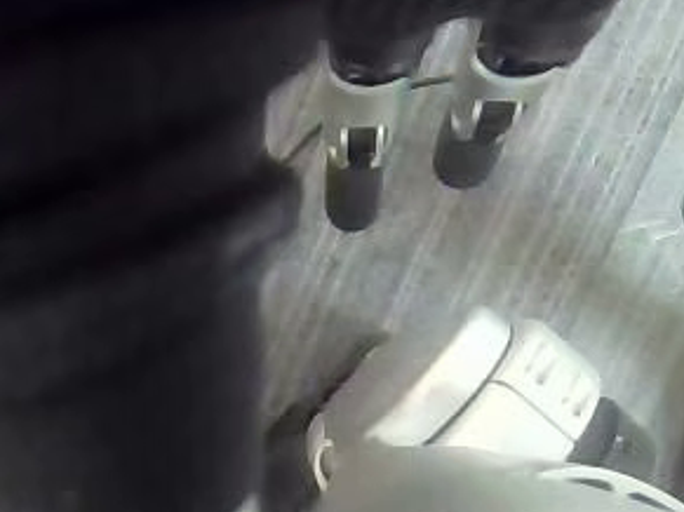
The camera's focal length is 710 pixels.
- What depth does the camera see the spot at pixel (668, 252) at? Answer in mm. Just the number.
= 640
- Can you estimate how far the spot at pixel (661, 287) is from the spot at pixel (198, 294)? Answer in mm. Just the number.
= 642
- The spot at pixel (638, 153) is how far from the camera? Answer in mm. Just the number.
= 638
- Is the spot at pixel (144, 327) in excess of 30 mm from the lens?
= yep
